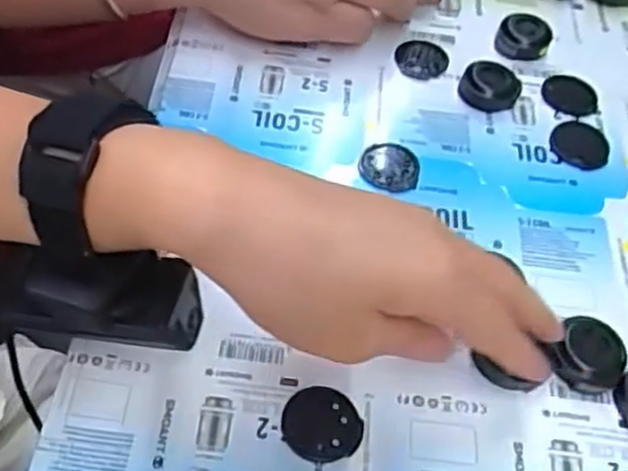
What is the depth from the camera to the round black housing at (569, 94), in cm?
39.2
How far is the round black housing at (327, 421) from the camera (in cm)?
27.5
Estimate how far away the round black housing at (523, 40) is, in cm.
40.8
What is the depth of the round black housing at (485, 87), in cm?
38.4
